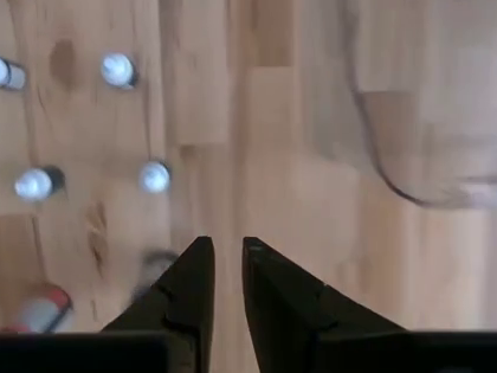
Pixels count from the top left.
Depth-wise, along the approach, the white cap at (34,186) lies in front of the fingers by 11.8 centimeters.
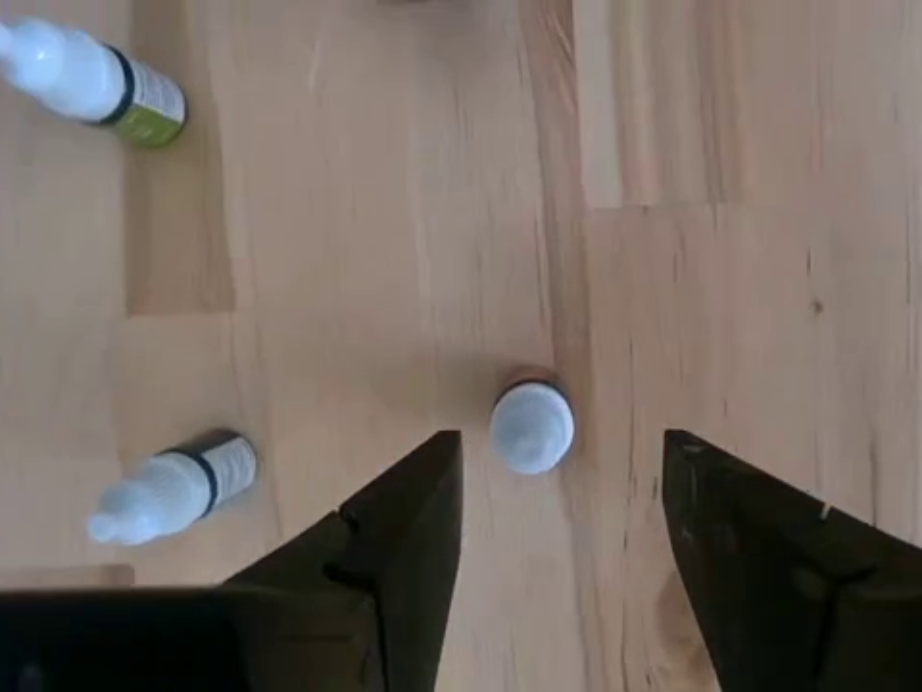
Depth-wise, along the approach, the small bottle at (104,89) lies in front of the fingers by 4.9 centimeters.
